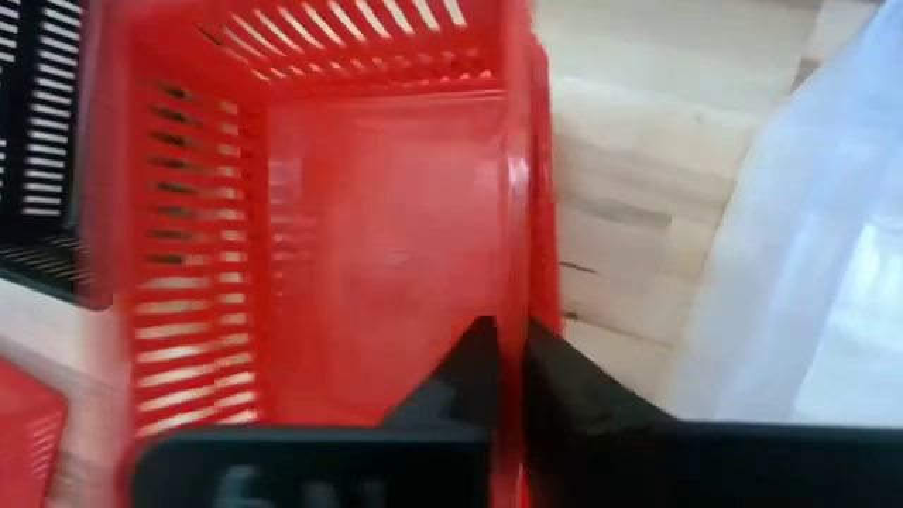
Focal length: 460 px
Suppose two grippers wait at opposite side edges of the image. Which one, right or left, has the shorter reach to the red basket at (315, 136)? Left
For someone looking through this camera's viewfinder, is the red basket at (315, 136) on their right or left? Left
